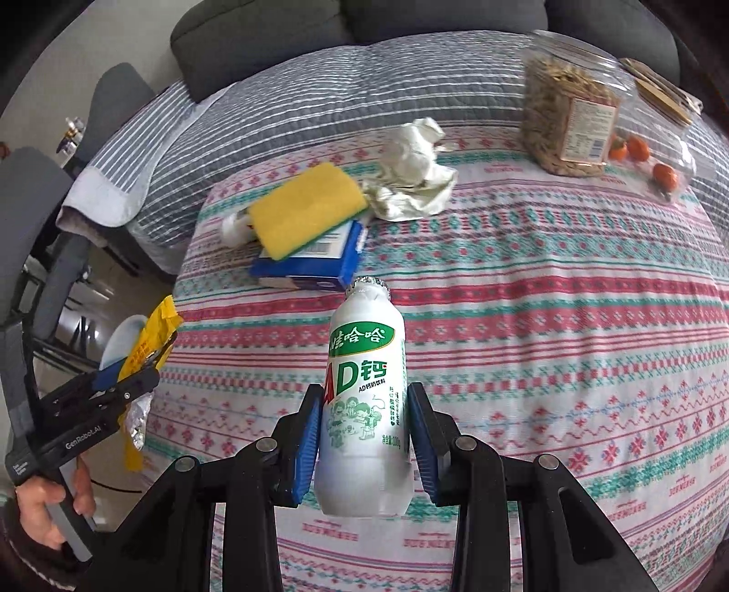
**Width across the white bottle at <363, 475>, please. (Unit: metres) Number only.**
0.03

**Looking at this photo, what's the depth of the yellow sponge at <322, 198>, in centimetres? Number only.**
20

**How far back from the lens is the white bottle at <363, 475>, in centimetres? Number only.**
8

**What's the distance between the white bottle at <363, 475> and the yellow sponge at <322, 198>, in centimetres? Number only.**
19

